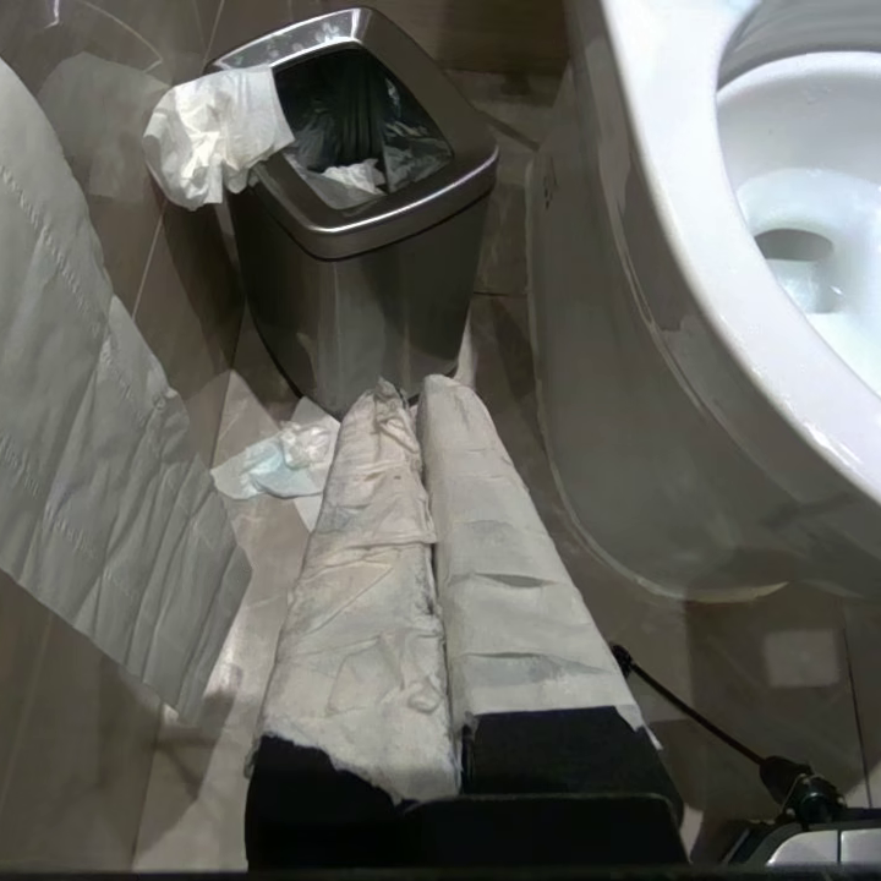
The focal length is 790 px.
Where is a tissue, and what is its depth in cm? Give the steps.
Position in the image: (219, 124)
Endpoints: (146, 161), (283, 115)
Size in pixels = √((283 − 146)² + (161 − 115)²) = 145 px
Actual size ≈ 10.5 cm
Distance = focal length × actual size ÷ size in pixels = 790 × 10.5 ÷ 145 = 57.2 cm
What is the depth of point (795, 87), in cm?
54.3
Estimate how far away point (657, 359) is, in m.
0.505
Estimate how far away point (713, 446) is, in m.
0.458
